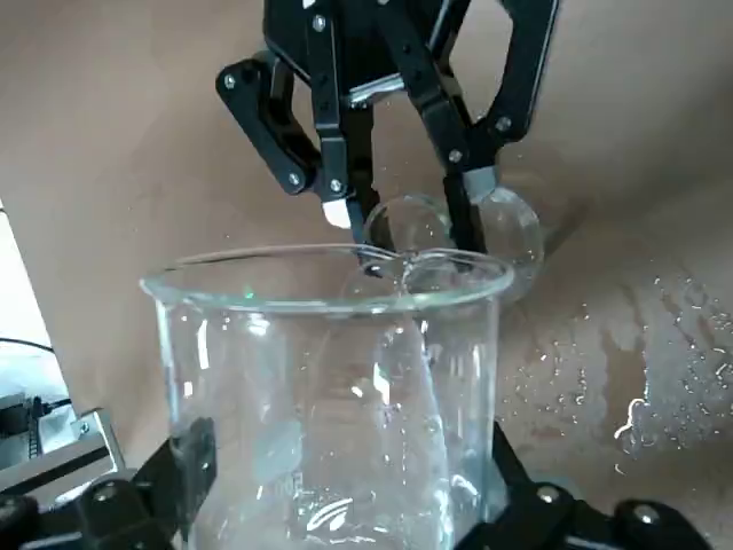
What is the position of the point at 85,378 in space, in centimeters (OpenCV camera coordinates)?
(-29.2, 10.0, 45.4)

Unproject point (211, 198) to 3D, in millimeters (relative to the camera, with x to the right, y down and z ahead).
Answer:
(-141, -74, 398)

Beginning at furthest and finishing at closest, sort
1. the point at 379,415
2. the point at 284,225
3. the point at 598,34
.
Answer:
the point at 284,225 → the point at 598,34 → the point at 379,415

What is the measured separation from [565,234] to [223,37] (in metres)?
0.331

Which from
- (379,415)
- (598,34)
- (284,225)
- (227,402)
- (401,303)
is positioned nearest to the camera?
(401,303)

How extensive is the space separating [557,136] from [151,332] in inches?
15.32

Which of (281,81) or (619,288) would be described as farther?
(619,288)

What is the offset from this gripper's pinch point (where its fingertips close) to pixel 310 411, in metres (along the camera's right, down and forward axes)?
(-0.015, 0.001, 0.020)

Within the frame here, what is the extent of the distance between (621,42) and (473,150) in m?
0.227

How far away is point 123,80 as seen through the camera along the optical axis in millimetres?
426

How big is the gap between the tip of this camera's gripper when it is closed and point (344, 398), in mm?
28

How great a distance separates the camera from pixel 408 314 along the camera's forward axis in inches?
7.52

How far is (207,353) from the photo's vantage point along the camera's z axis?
161 millimetres

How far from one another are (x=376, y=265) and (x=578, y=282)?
17.6 cm

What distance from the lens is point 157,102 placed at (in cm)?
41.4

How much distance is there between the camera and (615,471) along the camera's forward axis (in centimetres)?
30.2

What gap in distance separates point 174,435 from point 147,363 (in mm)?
344

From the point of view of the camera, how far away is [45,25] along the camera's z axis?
45.6 centimetres

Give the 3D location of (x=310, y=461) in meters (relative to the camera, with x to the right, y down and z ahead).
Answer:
(-0.022, 0.069, 0.170)

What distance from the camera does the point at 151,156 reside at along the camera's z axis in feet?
1.371

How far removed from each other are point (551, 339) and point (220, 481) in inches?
9.50

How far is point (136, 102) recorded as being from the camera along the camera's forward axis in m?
0.422

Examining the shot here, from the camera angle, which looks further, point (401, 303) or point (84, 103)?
point (84, 103)

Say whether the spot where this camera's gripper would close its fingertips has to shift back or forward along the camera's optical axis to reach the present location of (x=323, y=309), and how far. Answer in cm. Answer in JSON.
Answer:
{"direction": "back", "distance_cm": 2.4}

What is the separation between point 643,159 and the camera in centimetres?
29.0

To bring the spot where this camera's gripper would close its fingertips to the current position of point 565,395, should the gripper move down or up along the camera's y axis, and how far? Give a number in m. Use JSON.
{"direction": "down", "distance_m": 0.030}
